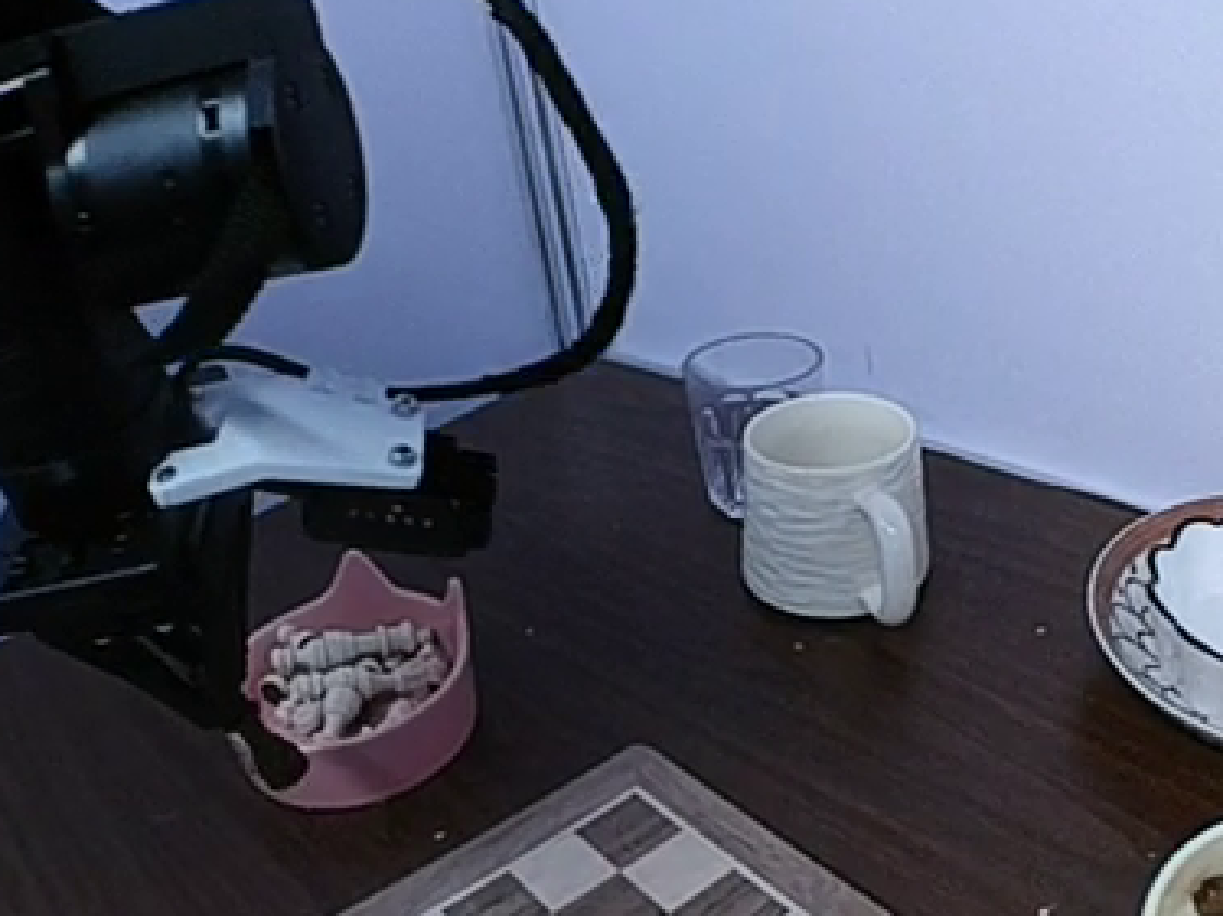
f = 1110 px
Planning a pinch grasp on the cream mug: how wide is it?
3.6in wide.

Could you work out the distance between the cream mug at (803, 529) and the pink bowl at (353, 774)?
roughly 9.6in

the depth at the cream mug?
Around 20.6in.

